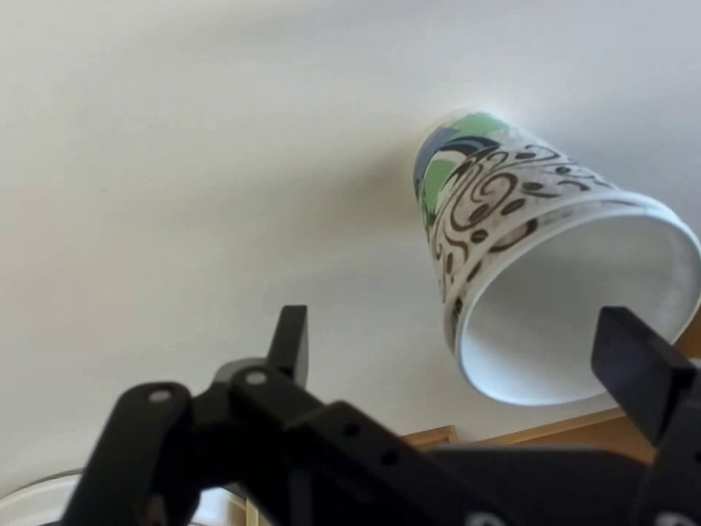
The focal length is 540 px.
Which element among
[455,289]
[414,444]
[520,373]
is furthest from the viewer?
[414,444]

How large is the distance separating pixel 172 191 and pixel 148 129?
3.3 centimetres

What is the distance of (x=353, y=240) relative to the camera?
0.30m

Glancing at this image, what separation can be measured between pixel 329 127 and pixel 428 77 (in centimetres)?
5.1

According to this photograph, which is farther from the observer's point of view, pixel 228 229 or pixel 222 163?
pixel 228 229

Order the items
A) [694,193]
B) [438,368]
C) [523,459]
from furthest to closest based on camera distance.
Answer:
[438,368] > [694,193] > [523,459]

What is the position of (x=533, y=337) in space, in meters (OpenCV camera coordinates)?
(0.073, 0.030, 0.216)

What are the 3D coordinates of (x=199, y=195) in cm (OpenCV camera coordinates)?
(-7.5, -3.4, 26.7)

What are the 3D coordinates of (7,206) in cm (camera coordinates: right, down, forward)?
(-16.3, -2.7, 25.4)

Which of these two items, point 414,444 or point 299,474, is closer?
point 299,474

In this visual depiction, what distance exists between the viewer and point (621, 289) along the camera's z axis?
0.20m

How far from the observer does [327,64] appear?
23.8 centimetres

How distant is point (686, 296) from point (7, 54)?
0.895 ft

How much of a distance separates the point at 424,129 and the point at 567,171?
0.10 metres

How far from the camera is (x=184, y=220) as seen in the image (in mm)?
274

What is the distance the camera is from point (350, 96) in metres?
0.25

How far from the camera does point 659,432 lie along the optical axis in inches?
5.09

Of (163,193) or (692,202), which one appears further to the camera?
(692,202)

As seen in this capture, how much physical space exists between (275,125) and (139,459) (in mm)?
189

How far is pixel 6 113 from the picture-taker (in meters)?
0.23

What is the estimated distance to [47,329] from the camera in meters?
0.30

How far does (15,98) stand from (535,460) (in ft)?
0.79

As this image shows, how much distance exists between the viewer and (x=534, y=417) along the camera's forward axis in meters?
0.43
